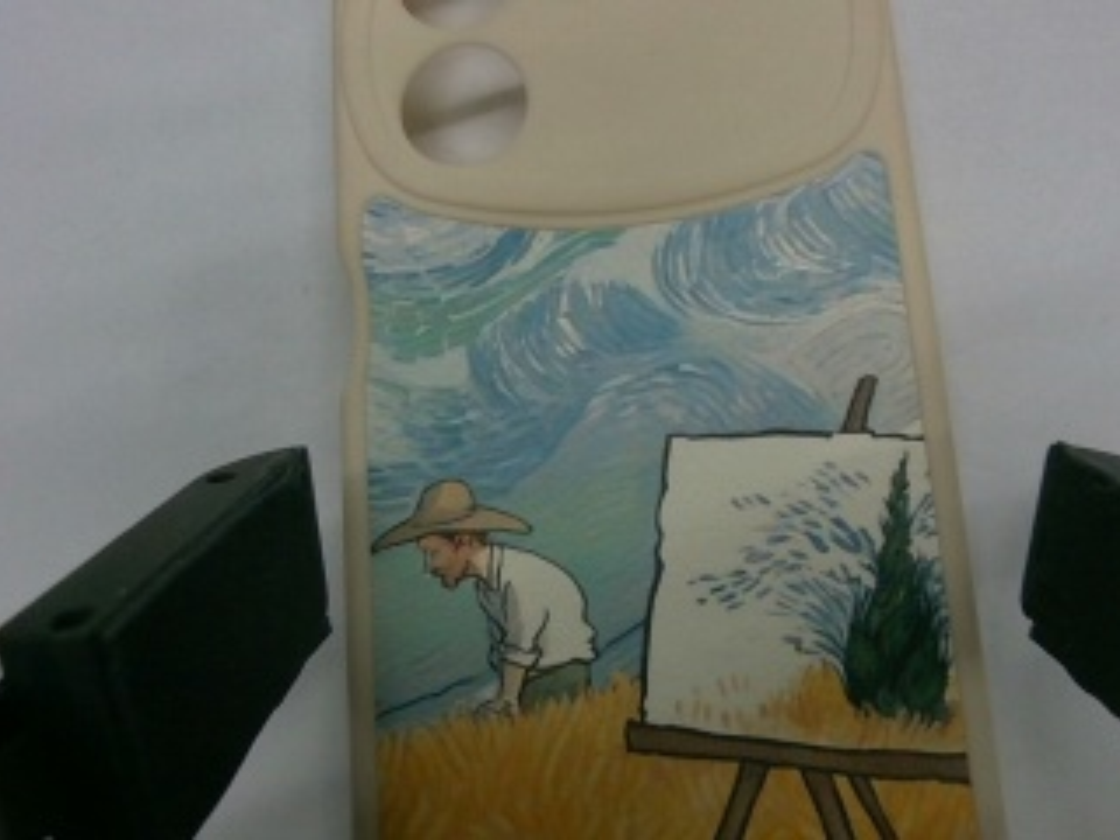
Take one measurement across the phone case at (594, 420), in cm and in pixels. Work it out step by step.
Real span ≈ 8.5 cm
Edges: (349, 425), (948, 415)
Span in pixels = √((948 - 349)² + (425 - 415)²) = 599 px
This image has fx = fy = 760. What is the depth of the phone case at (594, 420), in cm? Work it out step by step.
Depth = focal length · real span / span in pixels = 760 · 8.5 / 599 = 10.8 cm
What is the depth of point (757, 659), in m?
0.099
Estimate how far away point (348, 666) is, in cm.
10.3
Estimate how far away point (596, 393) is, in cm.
10.5
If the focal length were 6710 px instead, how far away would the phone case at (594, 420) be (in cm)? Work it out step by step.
Depth = focal length · real span / span in pixels = 6710 · 8.5 / 599 = 95.2 cm
